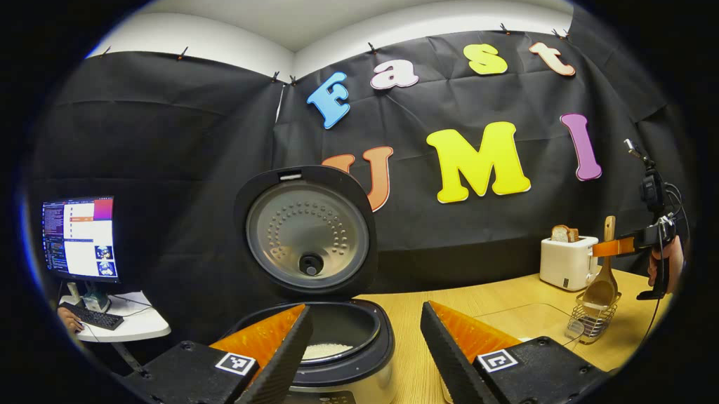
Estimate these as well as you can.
Input: Compared with pixel <348, 223>, is pixel <361, 172> farther from the camera? Write 1 for yes and 0 for no.
Output: 1
Input: whether pixel <498, 228> is farther from the viewer than pixel <545, 309>
Write 1 for yes and 0 for no.
Output: 1
Input: i need the depth for pixel <489, 322>
Measure in millimetres.
Output: Maybe 376 mm.
Input: Give me the depth of pixel <472, 61>. Measure in millimetres.
Output: The depth is 665 mm.
Input: Depth of pixel <524, 207> from the viewer? Measure in millimetres.
Output: Roughly 584 mm from the viewpoint.
Input: In the actual world, pixel <524, 207> is how far from pixel <498, 228>? Measure in millimetres.
Output: Close to 121 mm.
